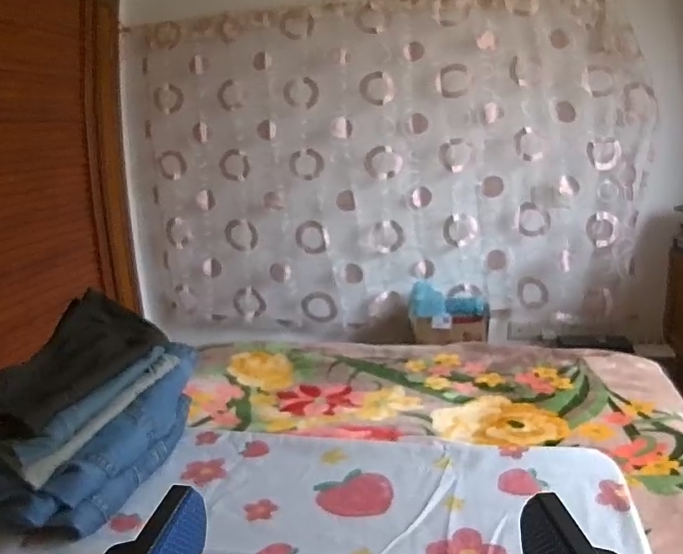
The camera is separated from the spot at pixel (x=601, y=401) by 45.6 inches.
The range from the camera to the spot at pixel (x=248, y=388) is 53.3 inches.
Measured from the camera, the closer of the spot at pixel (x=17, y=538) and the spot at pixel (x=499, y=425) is the spot at pixel (x=17, y=538).
